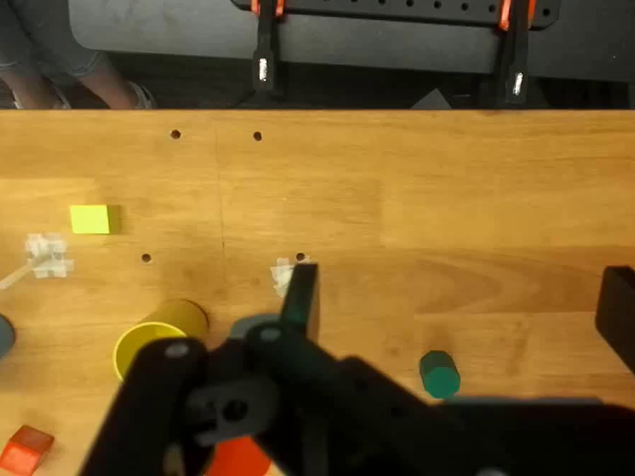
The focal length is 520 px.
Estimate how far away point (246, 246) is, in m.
0.545
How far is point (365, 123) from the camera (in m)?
0.521
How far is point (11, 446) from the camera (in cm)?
55.6
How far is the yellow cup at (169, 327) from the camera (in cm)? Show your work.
True size ≈ 9.4 cm
Edge pixels: (112, 355), (204, 312)
Size in the image = √((204 − 112)² + (355 − 312)²) = 102 px
Depth = focal length × true size ÷ size in the image = 520 × 9.4 ÷ 102 = 47.9 cm
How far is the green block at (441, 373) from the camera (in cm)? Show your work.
True size ≈ 3.8 cm
Edge pixels: (422, 380), (456, 368)
Size in the image = √((456 − 422)² + (380 − 368)²) = 36 px
Depth = focal length × true size ÷ size in the image = 520 × 3.8 ÷ 36 = 54.9 cm
